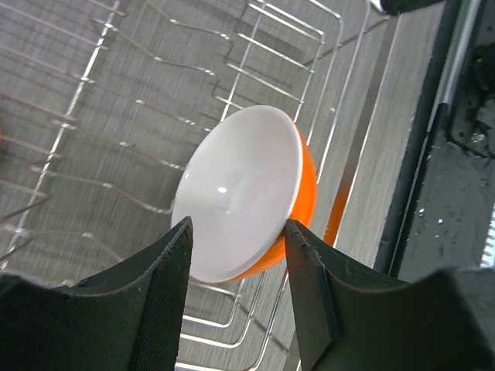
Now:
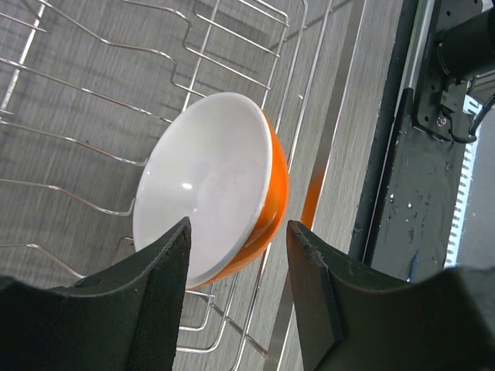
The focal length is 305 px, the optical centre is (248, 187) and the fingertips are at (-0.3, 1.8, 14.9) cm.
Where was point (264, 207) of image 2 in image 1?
[291, 210]
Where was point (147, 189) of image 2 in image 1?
[185, 191]
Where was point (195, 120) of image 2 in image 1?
[232, 130]
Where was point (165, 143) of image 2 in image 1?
[204, 150]
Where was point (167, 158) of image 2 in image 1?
[205, 163]
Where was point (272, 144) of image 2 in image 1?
[303, 154]
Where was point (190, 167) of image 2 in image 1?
[225, 172]
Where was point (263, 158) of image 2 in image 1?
[293, 166]
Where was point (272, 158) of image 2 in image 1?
[301, 167]
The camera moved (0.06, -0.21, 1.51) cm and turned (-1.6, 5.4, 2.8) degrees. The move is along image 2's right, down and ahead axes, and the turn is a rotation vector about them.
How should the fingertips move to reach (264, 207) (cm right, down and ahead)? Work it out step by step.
In image 1: (291, 210)
Lens distortion: small
Without the rotation = (291, 210) rotated by (1.6, -5.4, -2.8) degrees = (263, 200)
Shift in y = 200 - 207 = -7 px, too small to triangulate
Depth by eye: about 13.9 cm
Right of the camera = (x - centre x) * depth / focal length = (264 - 248) * 13.9 / 305 = 0.7 cm
Down from the camera = (y - centre y) * depth / focal length = (207 - 187) * 13.9 / 305 = 0.9 cm
From the fingertips = (right, down, depth) - fingertips = (0.7, 0.9, 13.9) - (-0.3, 1.8, 14.9) = (1.0, -0.9, -1.0) cm
Would closing now pinch that exact spot? maybe
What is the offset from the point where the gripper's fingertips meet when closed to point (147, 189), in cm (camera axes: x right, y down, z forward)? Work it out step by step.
In image 1: (185, 191)
Lens distortion: small
Without the rotation = (185, 191) rotated by (1.6, -5.4, -2.8) degrees = (154, 186)
Shift in x = 154 - 147 = 7 px, too small to triangulate
Depth by eye: about 20.5 cm
Right of the camera = (x - centre x) * depth / focal length = (147 - 248) * 20.5 / 305 = -6.8 cm
Down from the camera = (y - centre y) * depth / focal length = (189 - 187) * 20.5 / 305 = 0.1 cm
From the fingertips = (right, down, depth) - fingertips = (-6.8, 0.1, 20.5) - (-0.3, 1.8, 14.9) = (-6.5, -1.7, 5.6) cm
Would closing now pinch that exact spot? no
